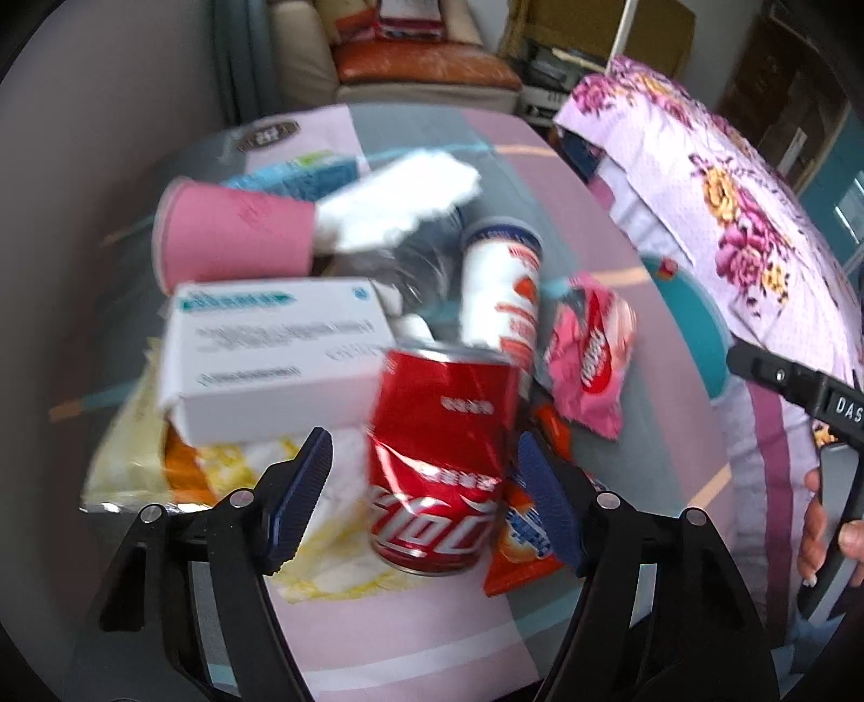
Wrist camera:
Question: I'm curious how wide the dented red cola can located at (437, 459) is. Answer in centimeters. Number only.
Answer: 5.6

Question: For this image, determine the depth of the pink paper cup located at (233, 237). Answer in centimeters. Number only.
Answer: 13.9

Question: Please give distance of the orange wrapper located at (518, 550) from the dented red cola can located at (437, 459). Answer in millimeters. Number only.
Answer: 63

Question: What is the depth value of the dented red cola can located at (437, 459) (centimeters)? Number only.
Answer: 11.8

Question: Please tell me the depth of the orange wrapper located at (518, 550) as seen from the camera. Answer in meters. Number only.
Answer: 0.126

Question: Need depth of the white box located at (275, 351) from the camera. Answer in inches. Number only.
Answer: 5.2

